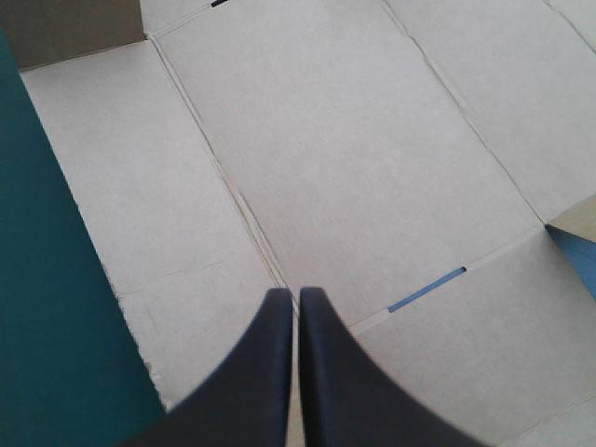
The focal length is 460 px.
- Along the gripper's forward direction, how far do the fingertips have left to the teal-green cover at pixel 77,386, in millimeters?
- Approx. 151 mm.
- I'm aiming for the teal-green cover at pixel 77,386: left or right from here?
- Left.
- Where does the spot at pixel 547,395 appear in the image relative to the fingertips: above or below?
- Below.
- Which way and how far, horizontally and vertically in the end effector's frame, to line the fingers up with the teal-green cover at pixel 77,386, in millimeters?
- Left 147 mm, down 159 mm.
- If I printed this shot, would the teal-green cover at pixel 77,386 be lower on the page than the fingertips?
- Yes.
